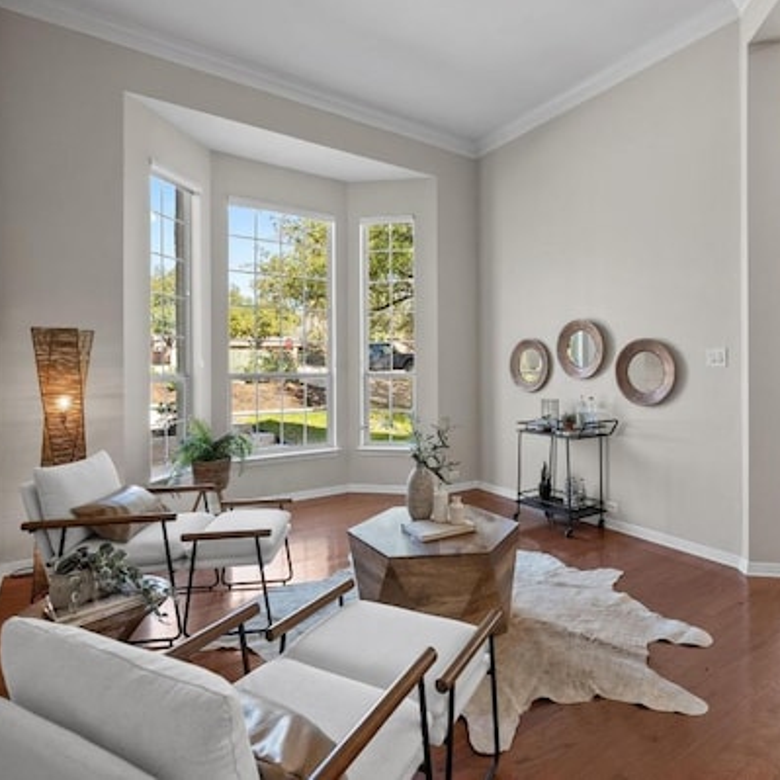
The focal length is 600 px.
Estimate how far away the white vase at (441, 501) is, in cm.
310.2
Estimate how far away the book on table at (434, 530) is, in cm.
296.9
